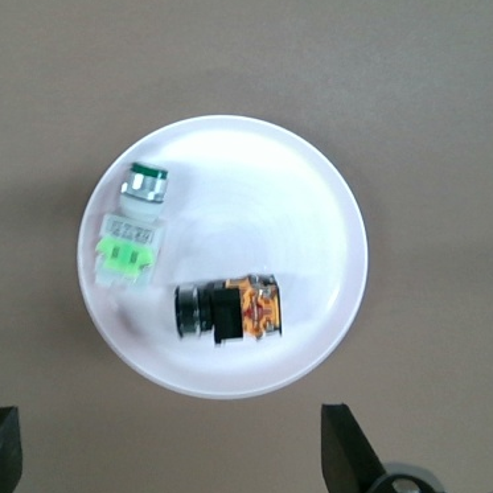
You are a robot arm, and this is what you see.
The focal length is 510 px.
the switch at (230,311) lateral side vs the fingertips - Right.
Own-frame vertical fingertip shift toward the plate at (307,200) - Up.
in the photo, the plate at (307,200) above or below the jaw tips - Above.
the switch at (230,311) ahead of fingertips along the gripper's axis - 6.2in.
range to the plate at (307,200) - 13.0in.
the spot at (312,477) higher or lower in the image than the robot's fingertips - Lower.
